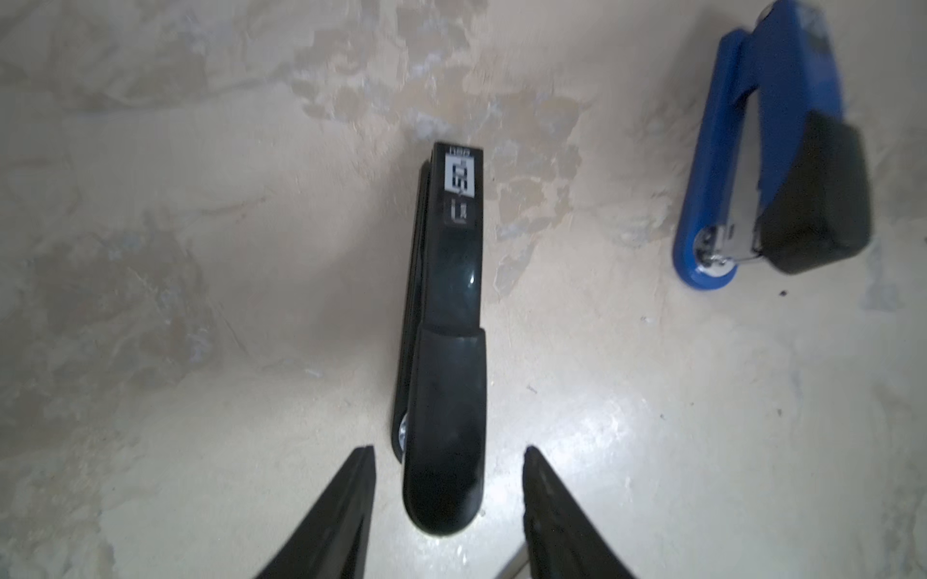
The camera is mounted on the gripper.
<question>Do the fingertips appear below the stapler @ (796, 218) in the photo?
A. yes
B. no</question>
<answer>A.</answer>
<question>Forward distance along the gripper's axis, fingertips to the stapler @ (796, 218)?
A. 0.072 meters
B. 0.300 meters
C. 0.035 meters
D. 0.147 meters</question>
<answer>A.</answer>
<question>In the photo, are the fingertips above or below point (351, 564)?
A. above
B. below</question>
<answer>A.</answer>
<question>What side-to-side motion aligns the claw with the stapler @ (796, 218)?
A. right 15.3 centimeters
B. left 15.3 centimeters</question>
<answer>A.</answer>
